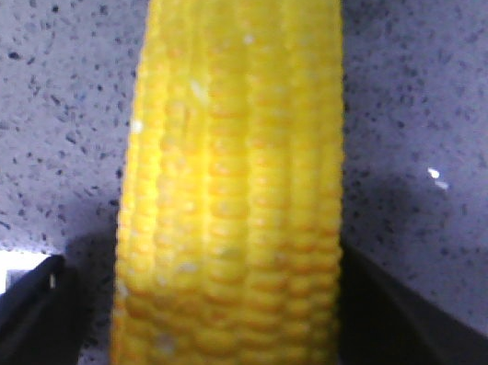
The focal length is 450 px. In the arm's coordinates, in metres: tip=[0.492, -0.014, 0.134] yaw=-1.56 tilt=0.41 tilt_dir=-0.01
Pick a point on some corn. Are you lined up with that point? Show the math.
Corn: at (230, 180)
Going straight down, the gripper lands at: (202, 284)
Gap right in the picture ≈ 0.005 m
Gap up in the picture ≈ 0.026 m
Picture right, in the arm's axes = (cos(yaw), sin(yaw)) = (cos(-1.56), sin(-1.56)) = (0.011, -1.000)
Picture up, in the arm's axes = (-sin(yaw), cos(yaw)) = (1.000, 0.011)
Move = gap right × picture right + gap up × picture up = 0.005 × (0.011, -1.000) + 0.026 × (1.000, 0.011) = (0.026, -0.005) m
New position = tip + move = (0.492, -0.014) + (0.026, -0.005) = (0.518, -0.019) m
Distance to move = √(0.026² + (-0.005)²) = 0.026 m
Lined up (within 0.02 m)? 0.026 ≥ 0.02, so no
